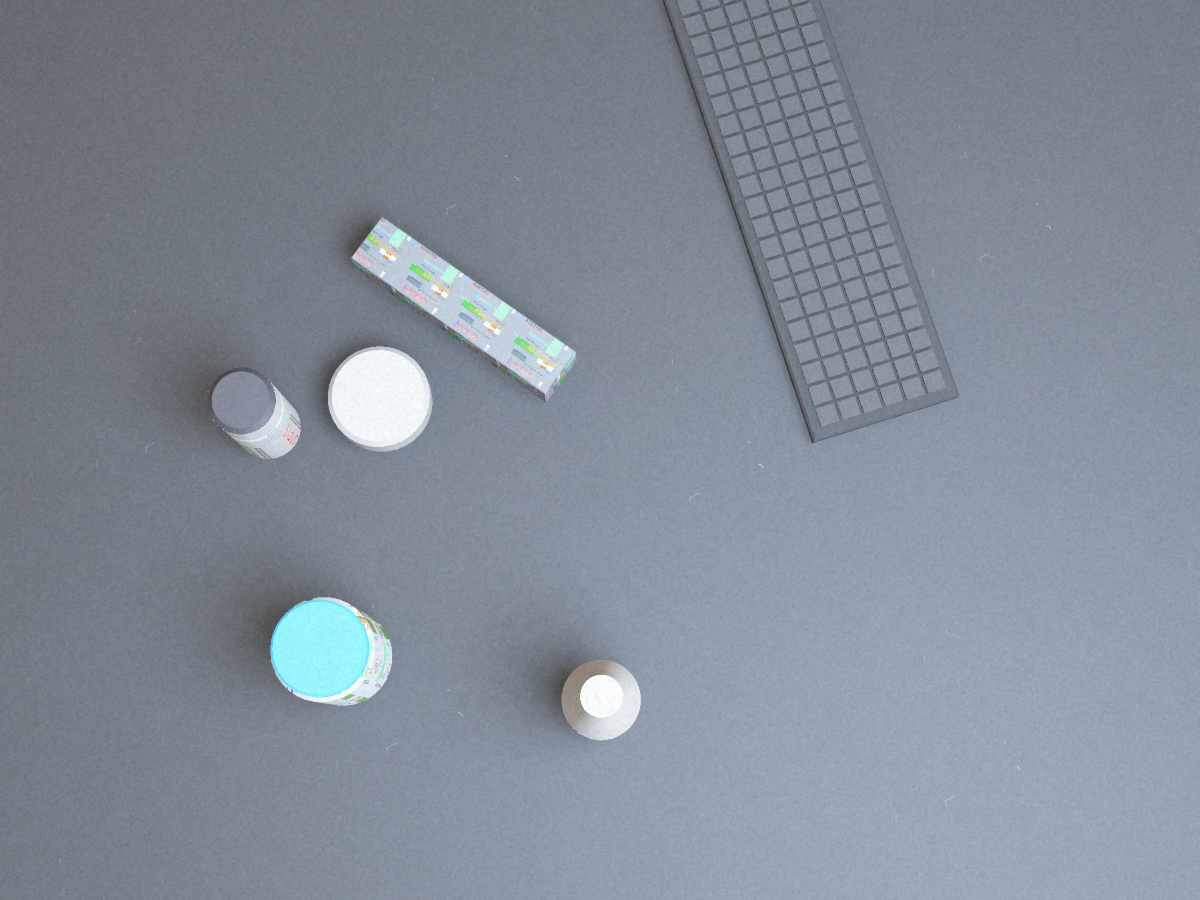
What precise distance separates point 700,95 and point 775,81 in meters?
0.066

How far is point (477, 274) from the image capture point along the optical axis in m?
1.607

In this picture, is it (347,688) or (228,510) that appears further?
(228,510)

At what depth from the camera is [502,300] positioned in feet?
5.260

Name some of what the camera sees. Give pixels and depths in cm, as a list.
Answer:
- jar [330,652]: 140.4 cm
- can [380,399]: 155.4 cm

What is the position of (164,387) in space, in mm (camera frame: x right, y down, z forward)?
(-370, -53, 1590)

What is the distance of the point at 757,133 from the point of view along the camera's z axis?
5.281 ft

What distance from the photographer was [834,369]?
1577mm

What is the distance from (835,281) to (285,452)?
19.18 inches

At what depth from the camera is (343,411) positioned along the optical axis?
1552 mm

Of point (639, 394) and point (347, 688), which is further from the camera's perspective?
point (639, 394)

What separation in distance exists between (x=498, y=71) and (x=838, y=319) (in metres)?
0.369

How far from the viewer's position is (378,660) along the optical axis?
1456 mm

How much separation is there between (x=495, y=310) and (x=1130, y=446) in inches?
21.63

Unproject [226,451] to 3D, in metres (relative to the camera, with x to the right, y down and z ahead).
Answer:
(-0.316, 0.001, 1.582)

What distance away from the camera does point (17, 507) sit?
157.4 centimetres

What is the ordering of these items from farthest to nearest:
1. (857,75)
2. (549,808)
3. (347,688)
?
(857,75) > (549,808) > (347,688)

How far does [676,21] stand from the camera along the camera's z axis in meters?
1.628
